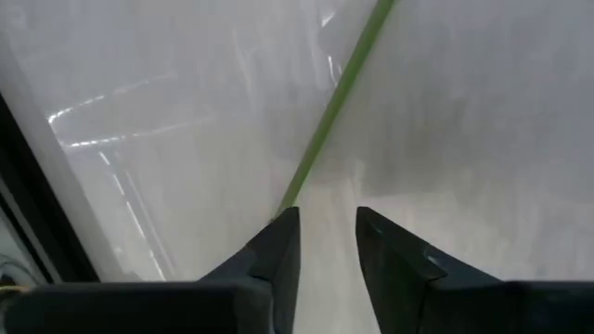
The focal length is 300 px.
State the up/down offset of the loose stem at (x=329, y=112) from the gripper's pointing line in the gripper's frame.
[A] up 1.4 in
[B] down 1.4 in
A
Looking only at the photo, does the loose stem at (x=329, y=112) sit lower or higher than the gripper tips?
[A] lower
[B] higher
B
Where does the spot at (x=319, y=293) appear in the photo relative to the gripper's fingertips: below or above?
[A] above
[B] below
B
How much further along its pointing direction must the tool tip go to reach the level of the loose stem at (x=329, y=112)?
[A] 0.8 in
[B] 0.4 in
A
